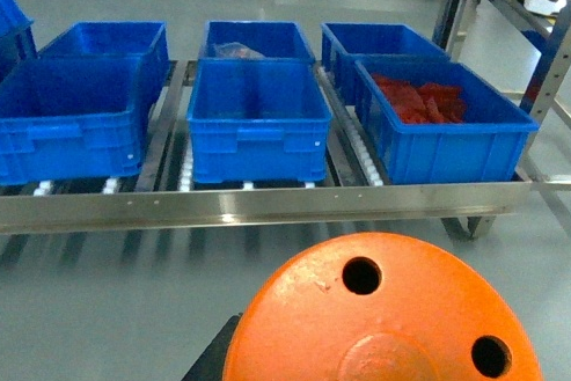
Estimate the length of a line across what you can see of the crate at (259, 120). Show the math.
True size ~ 30.8 cm
Endpoints: (189, 122), (329, 120)
Size in pixels = sqrt((329 - 189)**2 + (122 - 120)**2) = 140 px
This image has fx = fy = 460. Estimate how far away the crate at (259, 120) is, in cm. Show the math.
Depth = focal length * true size / size in pixels = 460 * 30.8 / 140 = 101.2 cm
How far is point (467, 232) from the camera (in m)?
1.549
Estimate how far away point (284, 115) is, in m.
1.446
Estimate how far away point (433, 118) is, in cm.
130.2
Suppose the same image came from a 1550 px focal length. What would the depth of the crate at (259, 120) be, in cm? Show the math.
Depth = focal length * true size / size in pixels = 1550 * 30.8 / 140 = 341.0 cm
